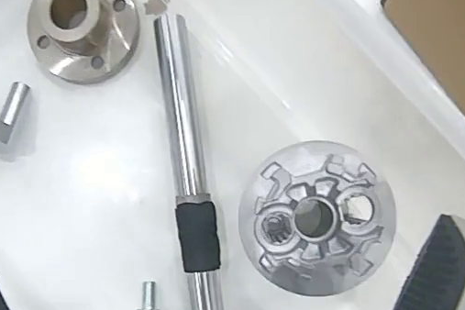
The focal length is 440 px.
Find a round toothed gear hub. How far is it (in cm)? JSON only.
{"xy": [315, 211], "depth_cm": 16.5}
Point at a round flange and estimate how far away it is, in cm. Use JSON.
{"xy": [83, 22], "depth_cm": 20.5}
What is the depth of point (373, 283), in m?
0.219
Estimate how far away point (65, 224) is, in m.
0.228
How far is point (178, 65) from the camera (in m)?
0.217
